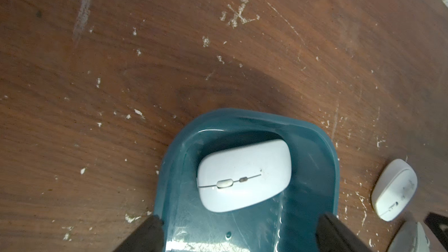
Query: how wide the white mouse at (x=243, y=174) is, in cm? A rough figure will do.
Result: 5 cm.
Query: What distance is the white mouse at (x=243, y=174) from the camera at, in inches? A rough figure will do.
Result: 7 in.
